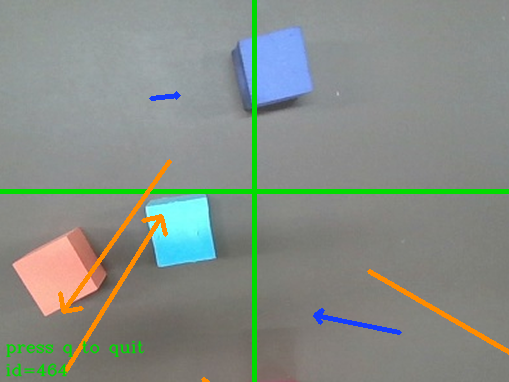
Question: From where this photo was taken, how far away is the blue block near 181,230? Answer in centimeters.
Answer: Approximately 48.1 cm.

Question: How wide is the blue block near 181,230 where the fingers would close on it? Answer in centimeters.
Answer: Best guess: 5.9 cm.

